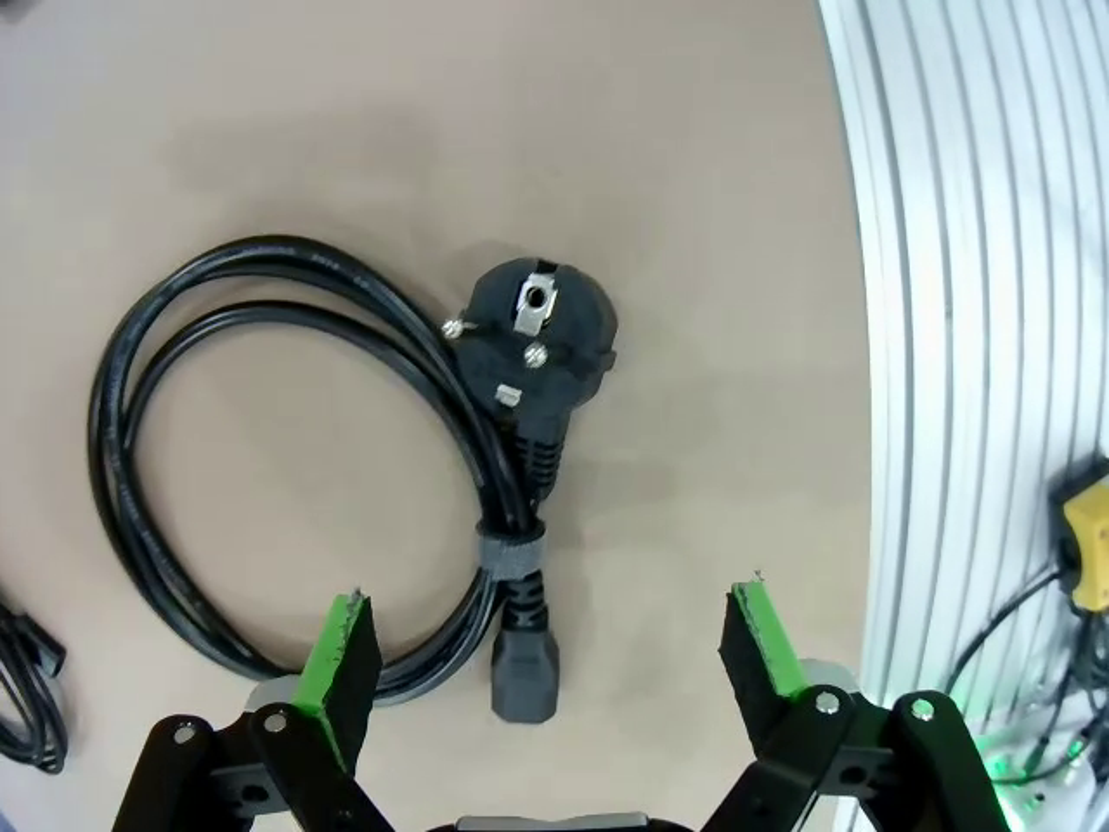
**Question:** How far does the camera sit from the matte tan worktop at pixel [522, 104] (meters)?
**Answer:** Somewhere near 0.157 m.

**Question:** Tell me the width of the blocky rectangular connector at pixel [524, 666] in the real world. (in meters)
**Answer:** 0.021 m or so.

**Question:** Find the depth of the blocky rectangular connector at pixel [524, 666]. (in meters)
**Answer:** It's 0.186 m away.

